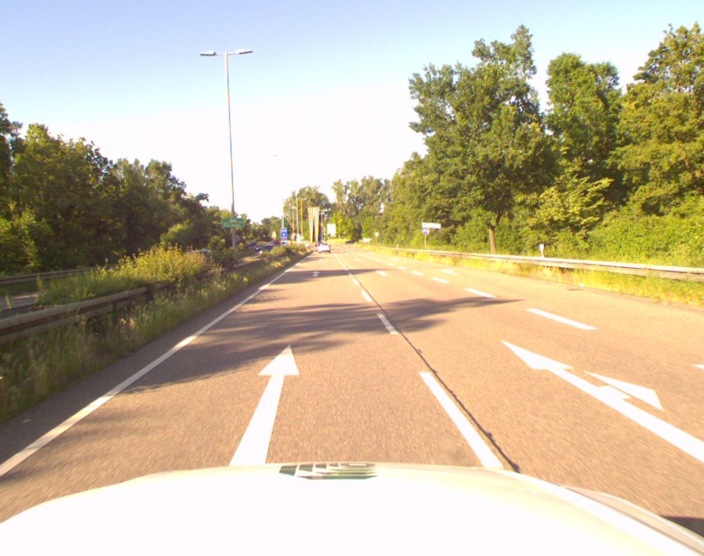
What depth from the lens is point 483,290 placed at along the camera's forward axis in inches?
715

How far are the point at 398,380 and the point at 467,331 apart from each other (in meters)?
3.65

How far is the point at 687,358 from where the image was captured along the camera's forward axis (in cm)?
764

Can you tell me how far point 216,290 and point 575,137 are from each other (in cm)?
3328

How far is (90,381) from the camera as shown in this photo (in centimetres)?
652

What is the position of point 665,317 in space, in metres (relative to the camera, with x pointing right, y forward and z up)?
(5.85, 11.47, -0.71)

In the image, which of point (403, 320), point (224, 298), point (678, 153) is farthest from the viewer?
point (678, 153)

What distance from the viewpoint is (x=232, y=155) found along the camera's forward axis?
84.6 ft

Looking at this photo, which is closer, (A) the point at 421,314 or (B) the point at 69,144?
(A) the point at 421,314

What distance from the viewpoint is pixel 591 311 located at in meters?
12.7

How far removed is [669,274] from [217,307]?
11045 mm

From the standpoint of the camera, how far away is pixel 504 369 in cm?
715

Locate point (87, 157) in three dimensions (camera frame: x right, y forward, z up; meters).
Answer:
(-21.75, 46.05, 9.71)

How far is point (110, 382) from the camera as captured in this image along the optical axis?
6.54m

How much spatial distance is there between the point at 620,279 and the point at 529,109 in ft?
70.4

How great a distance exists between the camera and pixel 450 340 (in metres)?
9.14

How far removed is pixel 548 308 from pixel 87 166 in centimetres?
4260

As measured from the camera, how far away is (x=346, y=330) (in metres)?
10.3

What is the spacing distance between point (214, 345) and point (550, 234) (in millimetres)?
27294

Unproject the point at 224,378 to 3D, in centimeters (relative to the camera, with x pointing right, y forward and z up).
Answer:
(-150, 678, -115)

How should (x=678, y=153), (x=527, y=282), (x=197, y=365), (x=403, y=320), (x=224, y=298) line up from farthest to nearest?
1. (x=678, y=153)
2. (x=527, y=282)
3. (x=224, y=298)
4. (x=403, y=320)
5. (x=197, y=365)

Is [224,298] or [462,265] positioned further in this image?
[462,265]

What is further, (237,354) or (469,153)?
(469,153)
